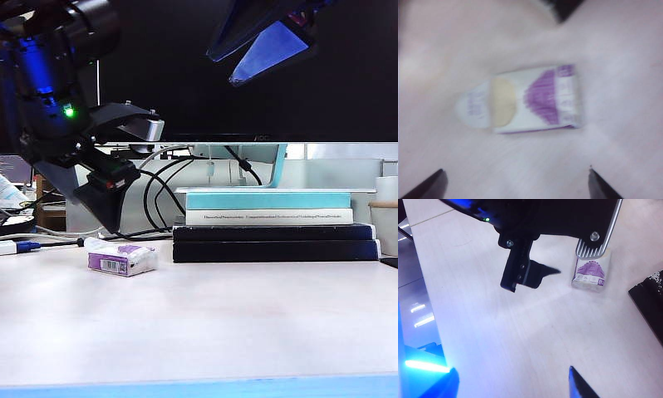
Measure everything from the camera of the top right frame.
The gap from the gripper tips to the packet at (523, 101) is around 0.068 metres.
